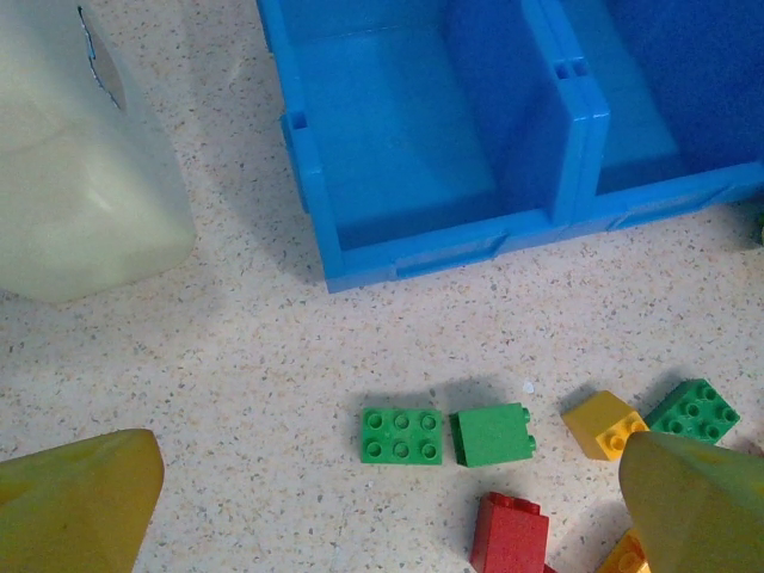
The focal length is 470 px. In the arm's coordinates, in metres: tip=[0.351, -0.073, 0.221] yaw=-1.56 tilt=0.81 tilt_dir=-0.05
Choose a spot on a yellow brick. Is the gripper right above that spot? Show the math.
Yellow brick: at (603, 423)
Going straight down, the gripper lands at: (369, 451)
Gap right in the image ≈ 0.140 m
Gap up in the image ≈ 0.016 m
Image right, in the arm's axes = (cos(yaw), sin(yaw)) = (cos(-1.56), sin(-1.56)) = (0.011, -1.000)
Image up, in the arm's axes = (-sin(yaw), cos(yaw)) = (1.000, 0.011)
Move = gap right · image right + gap up · image up = 0.140 · (0.011, -1.000) + 0.016 · (1.000, 0.011) = (0.018, -0.140) m
Target = tip + move = (0.351, -0.073) + (0.018, -0.140) = (0.369, -0.213) m
Distance to move = √(0.018² + (-0.140)²) = 0.141 m
Lined up (within 0.02 m)? 0.141 ≥ 0.02, so no
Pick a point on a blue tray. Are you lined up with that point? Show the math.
Blue tray: at (457, 136)
Going straight down, the gripper lands at: (369, 451)
Gap right in the image ≈ 0.063 m
Gap up in the image ≈ 0.229 m
Image right, in the arm's axes = (cos(yaw), sin(yaw)) = (cos(-1.56), sin(-1.56)) = (0.011, -1.000)
Image up, in the arm's axes = (-sin(yaw), cos(yaw)) = (1.000, 0.011)
Move = gap right · image right + gap up · image up = 0.063 · (0.011, -1.000) + 0.229 · (1.000, 0.011) = (0.230, -0.060) m
Target = tip + move = (0.351, -0.073) + (0.230, -0.060) = (0.581, -0.133) m
Distance to move = √(0.230² + (-0.060)²) = 0.238 m
Lined up (within 0.02 m)? 0.238 ≥ 0.02, so no
